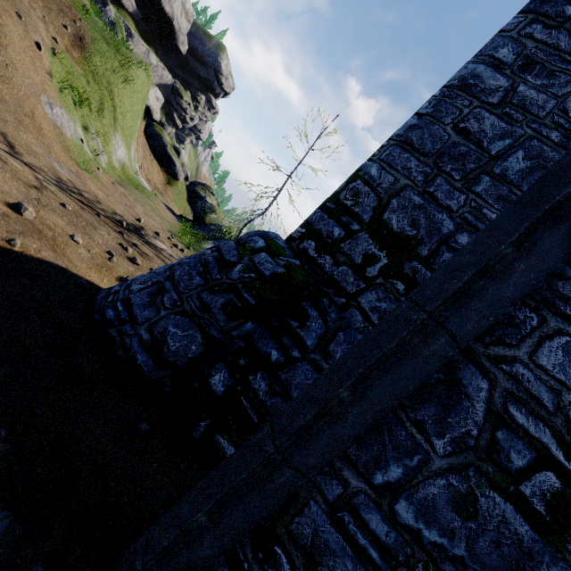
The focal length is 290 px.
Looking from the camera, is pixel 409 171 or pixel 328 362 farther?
pixel 409 171

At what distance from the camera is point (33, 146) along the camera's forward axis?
8391mm

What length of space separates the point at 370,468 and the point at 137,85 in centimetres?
2766

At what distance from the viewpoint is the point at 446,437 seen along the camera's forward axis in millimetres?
1852

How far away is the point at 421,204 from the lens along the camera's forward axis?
4617 mm

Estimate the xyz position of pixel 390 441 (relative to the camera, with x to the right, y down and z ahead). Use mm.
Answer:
(714, 1060, 1944)

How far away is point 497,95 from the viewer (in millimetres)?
4578

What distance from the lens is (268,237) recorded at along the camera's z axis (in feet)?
16.2

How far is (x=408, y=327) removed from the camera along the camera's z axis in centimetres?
184

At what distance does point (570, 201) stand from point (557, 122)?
13.0ft

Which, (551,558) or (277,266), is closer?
(551,558)

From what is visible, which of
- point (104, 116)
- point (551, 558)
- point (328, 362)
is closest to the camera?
point (551, 558)

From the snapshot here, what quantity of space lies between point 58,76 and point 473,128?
15.5 m

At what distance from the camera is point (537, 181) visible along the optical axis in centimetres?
187

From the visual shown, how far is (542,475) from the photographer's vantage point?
1675mm

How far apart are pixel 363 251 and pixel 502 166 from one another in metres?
2.40

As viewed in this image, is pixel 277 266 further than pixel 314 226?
No

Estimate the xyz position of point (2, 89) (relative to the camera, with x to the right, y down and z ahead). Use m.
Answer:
(-8.41, -5.81, 8.48)

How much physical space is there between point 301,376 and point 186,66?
3536 inches

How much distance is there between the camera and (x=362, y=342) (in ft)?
6.64

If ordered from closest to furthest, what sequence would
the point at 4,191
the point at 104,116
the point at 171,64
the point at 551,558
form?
the point at 551,558
the point at 4,191
the point at 104,116
the point at 171,64

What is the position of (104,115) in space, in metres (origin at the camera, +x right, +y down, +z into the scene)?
(-10.50, -9.88, 16.59)

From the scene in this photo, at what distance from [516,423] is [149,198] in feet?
75.8
